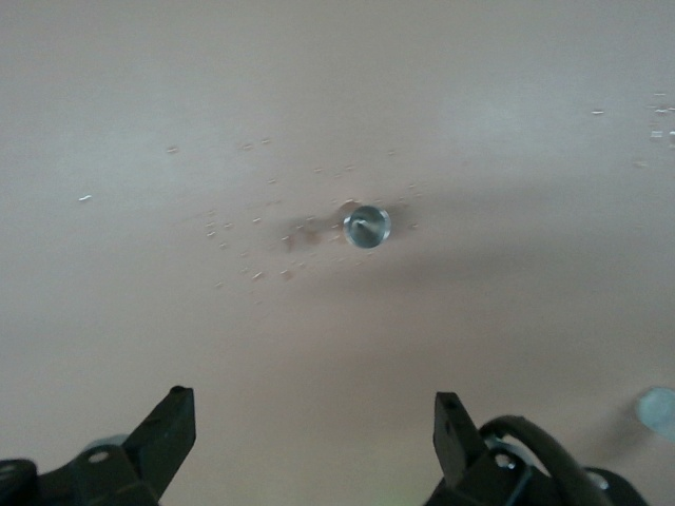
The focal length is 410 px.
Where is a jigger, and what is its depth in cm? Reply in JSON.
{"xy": [366, 225], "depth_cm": 45.1}
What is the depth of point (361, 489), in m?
0.642
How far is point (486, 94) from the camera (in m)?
0.549
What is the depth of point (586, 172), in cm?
58.8
